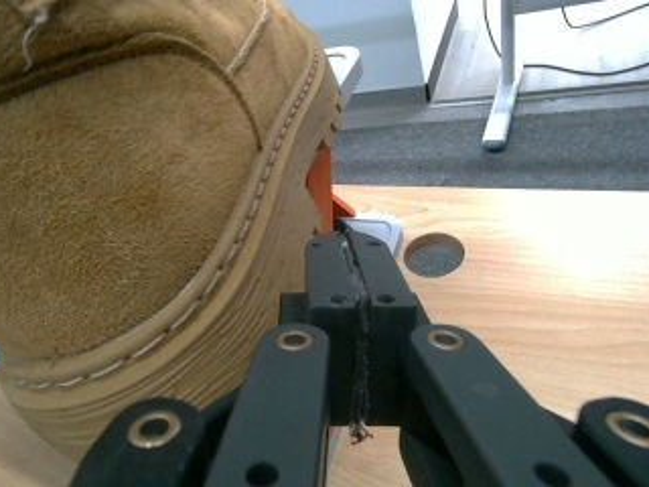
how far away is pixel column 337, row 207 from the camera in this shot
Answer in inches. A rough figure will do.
It's 17 in away.
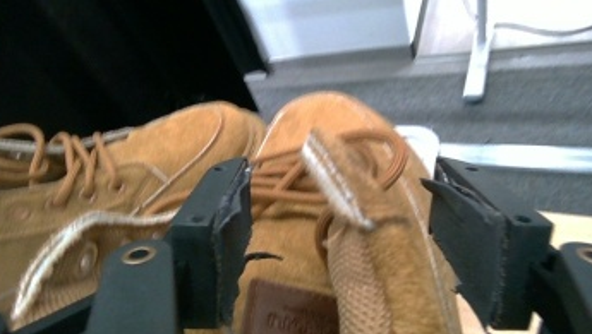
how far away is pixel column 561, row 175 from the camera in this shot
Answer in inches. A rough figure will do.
It's 41 in away.
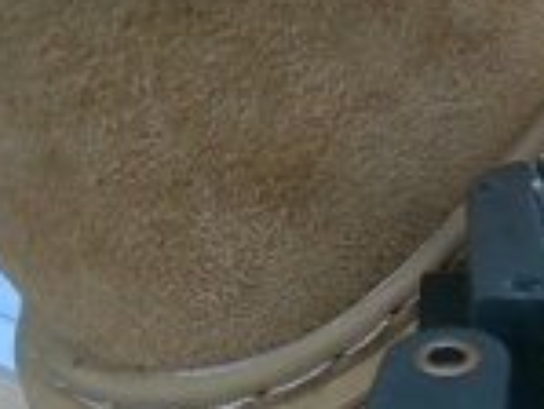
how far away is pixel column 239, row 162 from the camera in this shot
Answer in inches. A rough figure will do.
It's 5 in away.
